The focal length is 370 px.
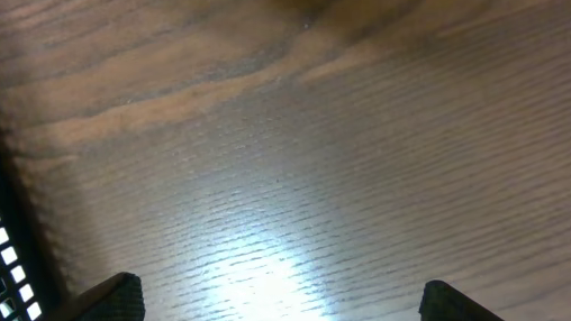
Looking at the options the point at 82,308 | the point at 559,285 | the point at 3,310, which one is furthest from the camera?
the point at 559,285

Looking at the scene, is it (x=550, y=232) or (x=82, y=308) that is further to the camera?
(x=550, y=232)

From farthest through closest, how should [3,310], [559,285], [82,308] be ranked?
1. [559,285]
2. [3,310]
3. [82,308]

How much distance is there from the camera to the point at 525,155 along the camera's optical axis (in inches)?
7.92

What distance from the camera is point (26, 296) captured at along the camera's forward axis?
0.20m

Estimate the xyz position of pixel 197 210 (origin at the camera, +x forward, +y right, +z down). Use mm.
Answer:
(217, -53, 30)

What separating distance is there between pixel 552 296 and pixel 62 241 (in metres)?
0.30

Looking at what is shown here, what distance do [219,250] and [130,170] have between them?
0.07 meters

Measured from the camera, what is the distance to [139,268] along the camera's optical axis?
22.6 cm

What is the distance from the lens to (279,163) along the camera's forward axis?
210mm

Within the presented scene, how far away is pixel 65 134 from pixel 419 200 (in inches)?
8.29

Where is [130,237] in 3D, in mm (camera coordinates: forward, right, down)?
(223, -96, 48)

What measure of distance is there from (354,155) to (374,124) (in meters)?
0.02

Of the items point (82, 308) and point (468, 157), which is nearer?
point (82, 308)

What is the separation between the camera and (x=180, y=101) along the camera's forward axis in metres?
0.21

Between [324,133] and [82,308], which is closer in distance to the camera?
[82,308]

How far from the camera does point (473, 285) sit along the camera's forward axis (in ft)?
0.71

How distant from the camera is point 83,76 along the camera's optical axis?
20.7cm

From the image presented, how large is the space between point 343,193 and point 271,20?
0.10 m

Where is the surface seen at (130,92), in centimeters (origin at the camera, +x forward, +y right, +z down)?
(20.7, -8.8, -3.9)

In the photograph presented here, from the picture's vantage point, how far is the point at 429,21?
192 mm

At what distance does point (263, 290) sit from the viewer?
224 millimetres

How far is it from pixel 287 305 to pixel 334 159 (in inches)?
3.80
